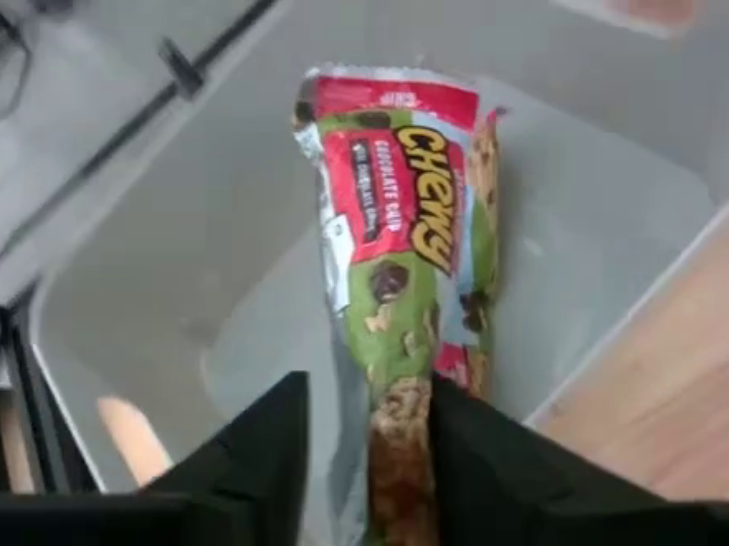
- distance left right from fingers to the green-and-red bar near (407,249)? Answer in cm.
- The left-right offset of the green-and-red bar near (407,249) with respect to the end effector is 0.7 cm to the right.
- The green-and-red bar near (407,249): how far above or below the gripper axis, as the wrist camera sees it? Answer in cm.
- In the gripper frame, the vertical correction needed to align with the green-and-red bar near (407,249) is 3.1 cm up.
